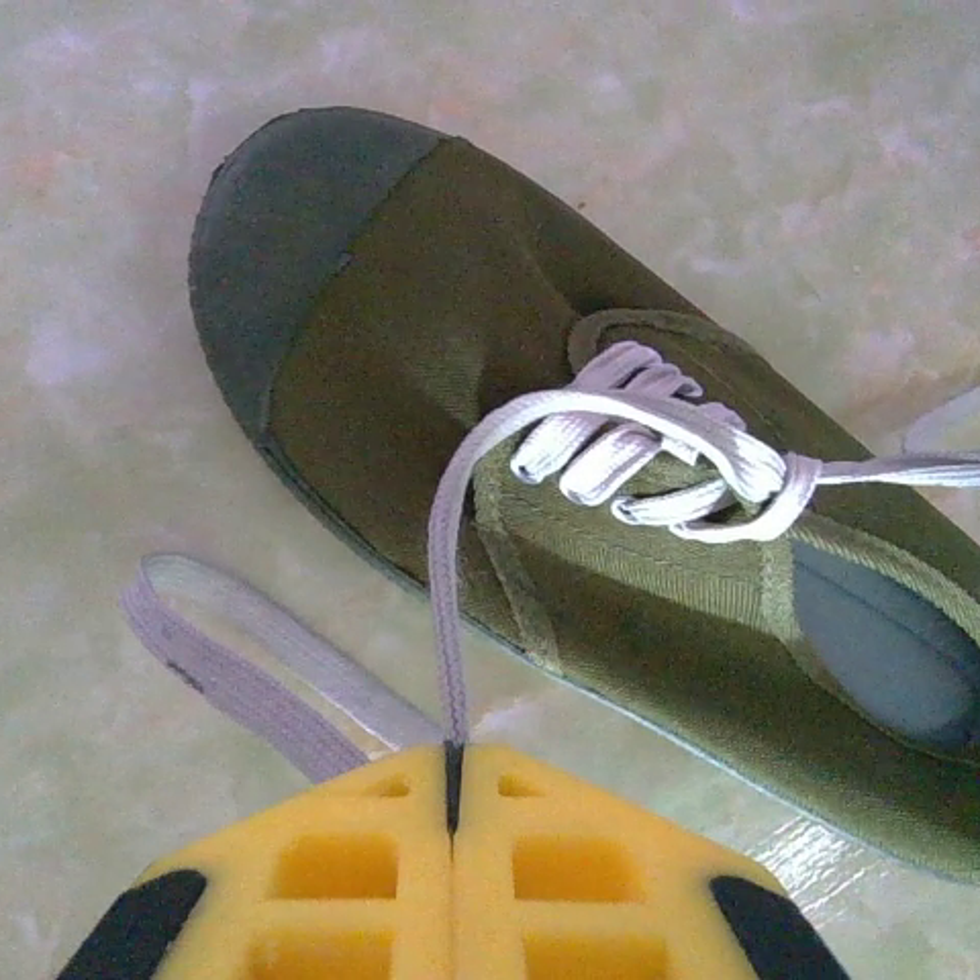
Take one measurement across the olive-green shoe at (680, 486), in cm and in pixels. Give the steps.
Actual size ≈ 8.7 cm
Opposite edges: (563, 677), (761, 357)
Size in the image = √((761 − 563)² + (677 − 357)²) = 376 px
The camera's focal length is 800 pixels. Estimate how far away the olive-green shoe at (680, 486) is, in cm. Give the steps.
Distance = focal length × actual size ÷ size in the image = 800 × 8.7 ÷ 376 = 18.5 cm
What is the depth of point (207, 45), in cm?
22.8
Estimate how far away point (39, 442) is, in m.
0.205
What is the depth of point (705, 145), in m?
0.245
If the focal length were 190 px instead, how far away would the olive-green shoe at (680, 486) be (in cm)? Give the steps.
Distance = focal length × actual size ÷ size in the image = 190 × 8.7 ÷ 376 = 4.4 cm
